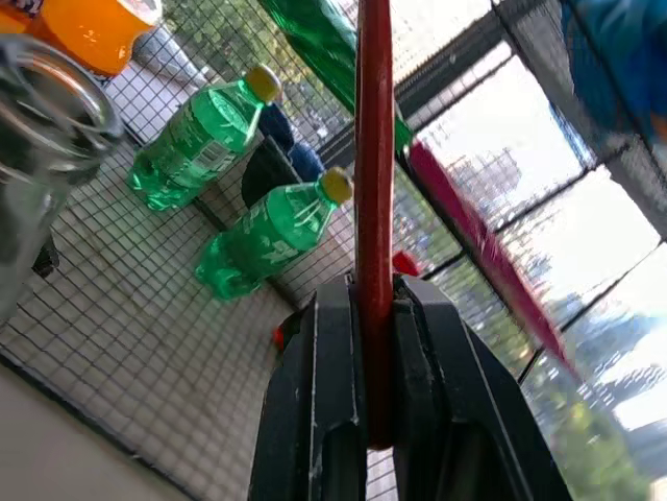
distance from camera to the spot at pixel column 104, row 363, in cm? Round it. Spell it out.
Twenty-five centimetres.
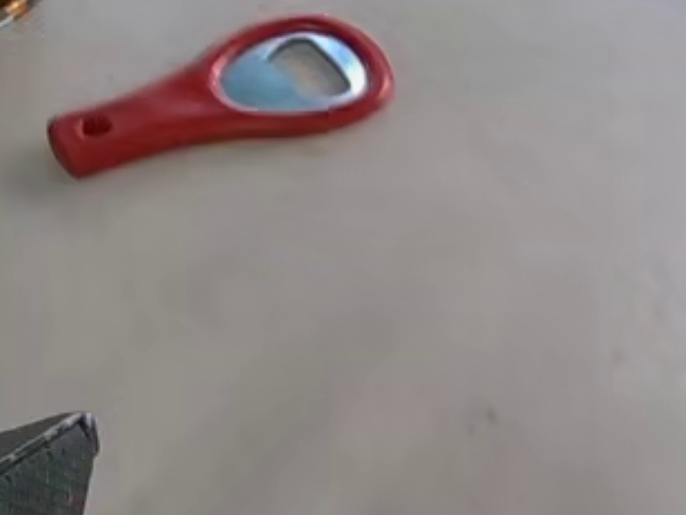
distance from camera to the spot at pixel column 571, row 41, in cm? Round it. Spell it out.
Twenty-five centimetres.
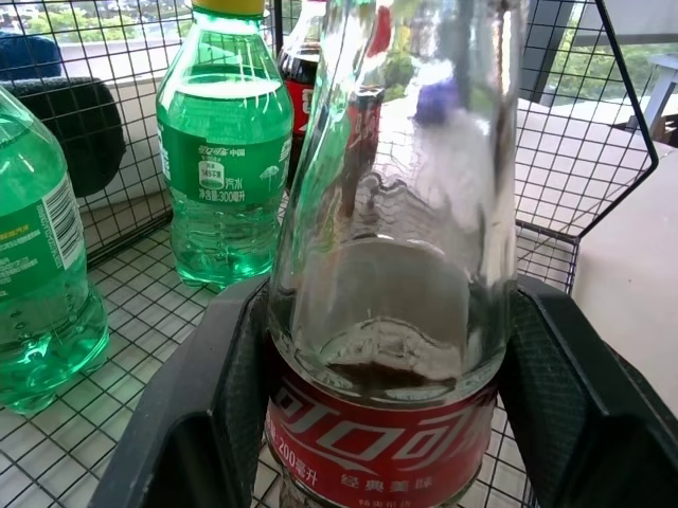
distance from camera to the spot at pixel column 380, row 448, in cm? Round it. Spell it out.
Seven centimetres.
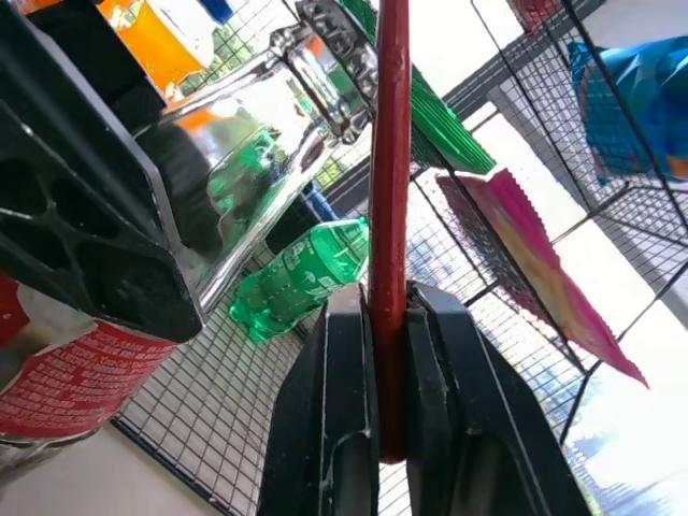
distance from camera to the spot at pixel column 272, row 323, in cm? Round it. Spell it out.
Thirty-eight centimetres.
